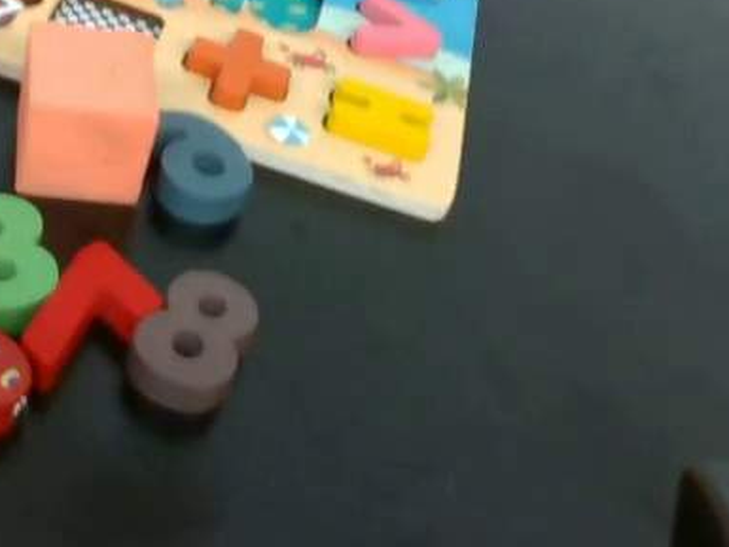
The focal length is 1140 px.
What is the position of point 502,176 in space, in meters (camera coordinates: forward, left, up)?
(0.328, -0.039, 0.028)

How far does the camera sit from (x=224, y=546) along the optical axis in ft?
0.734

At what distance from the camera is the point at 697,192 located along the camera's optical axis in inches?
13.89

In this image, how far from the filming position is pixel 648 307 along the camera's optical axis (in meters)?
0.314

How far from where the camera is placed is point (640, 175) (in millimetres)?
349

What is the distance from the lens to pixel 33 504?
0.215 m

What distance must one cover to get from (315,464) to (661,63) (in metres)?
0.215

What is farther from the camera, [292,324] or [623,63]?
[623,63]

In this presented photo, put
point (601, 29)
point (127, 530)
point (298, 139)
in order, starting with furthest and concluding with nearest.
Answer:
1. point (601, 29)
2. point (298, 139)
3. point (127, 530)

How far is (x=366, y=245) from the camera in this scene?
11.51 inches

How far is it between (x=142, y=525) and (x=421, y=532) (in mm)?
60

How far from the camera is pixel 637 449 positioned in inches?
10.94

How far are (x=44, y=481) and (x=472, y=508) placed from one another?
0.092 m

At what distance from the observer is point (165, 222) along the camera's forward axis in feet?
0.896

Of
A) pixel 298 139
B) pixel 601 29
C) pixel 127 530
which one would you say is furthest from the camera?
pixel 601 29

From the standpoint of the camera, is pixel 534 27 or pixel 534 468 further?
pixel 534 27

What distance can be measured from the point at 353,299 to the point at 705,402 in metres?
0.094

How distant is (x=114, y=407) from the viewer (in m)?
0.235

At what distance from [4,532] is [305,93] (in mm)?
149

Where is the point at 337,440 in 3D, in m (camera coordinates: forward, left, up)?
(0.252, 0.006, -0.036)

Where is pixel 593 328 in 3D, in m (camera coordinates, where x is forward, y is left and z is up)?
(0.302, -0.059, -0.014)

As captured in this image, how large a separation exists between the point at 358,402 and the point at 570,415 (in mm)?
55

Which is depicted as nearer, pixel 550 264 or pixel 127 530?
pixel 127 530
